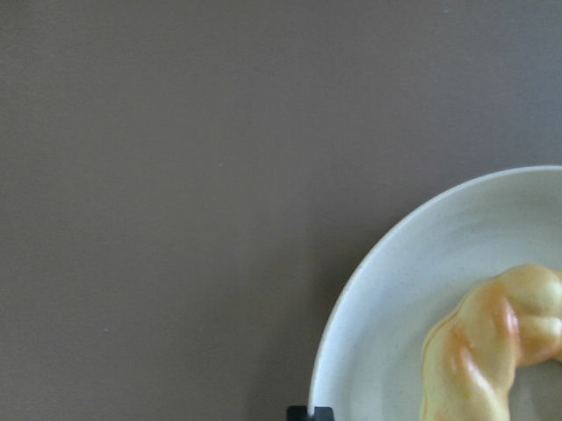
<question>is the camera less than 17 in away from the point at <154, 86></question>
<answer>Yes</answer>
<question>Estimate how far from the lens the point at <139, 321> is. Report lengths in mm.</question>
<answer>173 mm</answer>
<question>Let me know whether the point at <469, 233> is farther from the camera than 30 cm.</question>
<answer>No</answer>
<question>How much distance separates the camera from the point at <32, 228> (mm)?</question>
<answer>173 mm</answer>
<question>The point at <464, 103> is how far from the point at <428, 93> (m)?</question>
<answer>0.017 m</answer>
